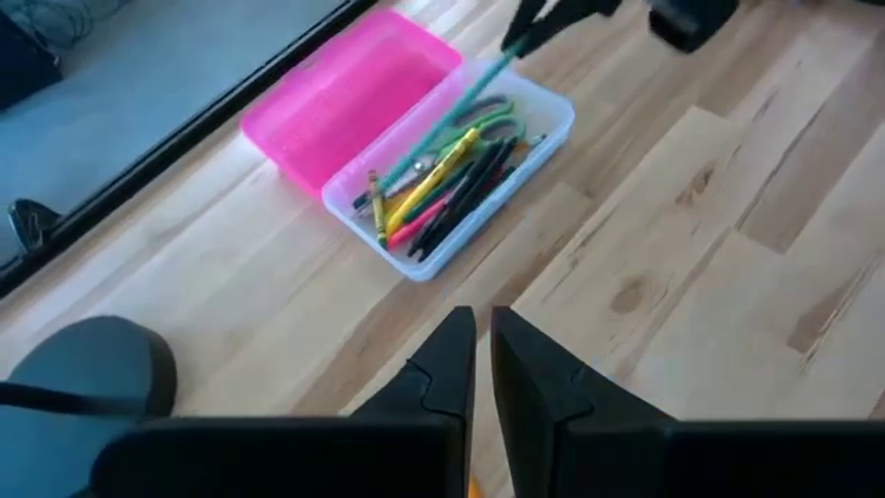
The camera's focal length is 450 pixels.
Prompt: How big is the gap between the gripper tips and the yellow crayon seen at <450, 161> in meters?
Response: 0.335 metres

